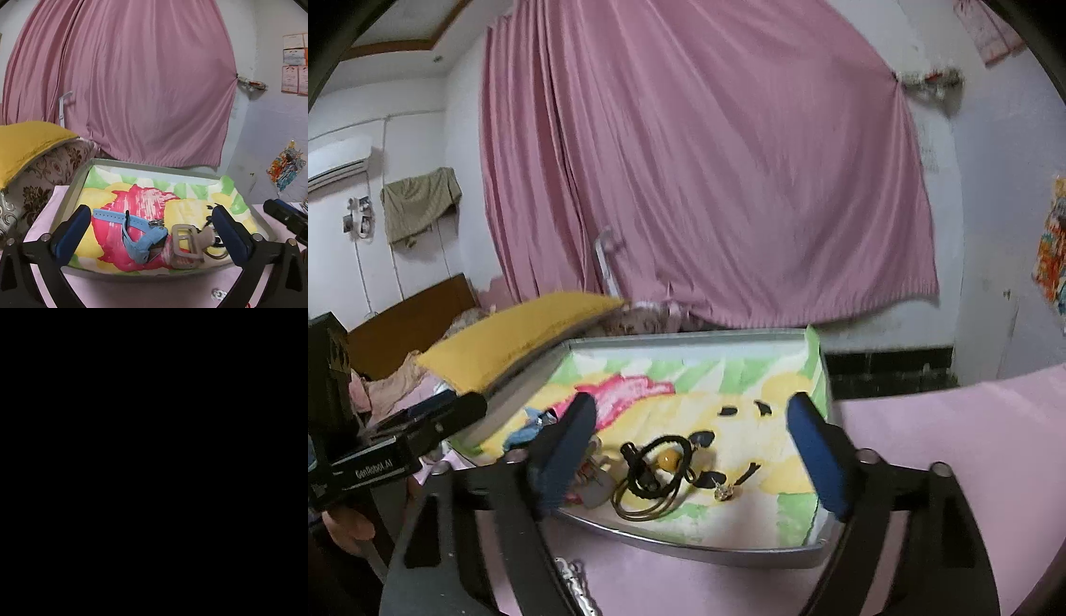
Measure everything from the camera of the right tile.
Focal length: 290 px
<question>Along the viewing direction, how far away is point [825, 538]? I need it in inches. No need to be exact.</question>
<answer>4 in.</answer>
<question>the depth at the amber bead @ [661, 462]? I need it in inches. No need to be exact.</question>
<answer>7 in.</answer>
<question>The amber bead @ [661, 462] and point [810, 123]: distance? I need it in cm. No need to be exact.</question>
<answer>121 cm.</answer>
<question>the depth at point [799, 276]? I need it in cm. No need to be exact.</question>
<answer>118 cm.</answer>
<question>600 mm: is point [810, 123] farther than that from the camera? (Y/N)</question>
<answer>Y.</answer>
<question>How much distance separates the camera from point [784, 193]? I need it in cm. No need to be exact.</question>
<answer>104 cm.</answer>
